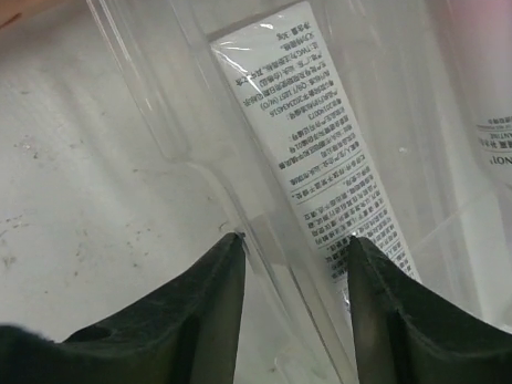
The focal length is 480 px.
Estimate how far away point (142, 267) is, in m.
0.292
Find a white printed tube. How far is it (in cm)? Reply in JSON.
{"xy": [316, 143], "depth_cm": 13.7}
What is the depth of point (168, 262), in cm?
29.9
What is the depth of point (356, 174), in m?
0.143
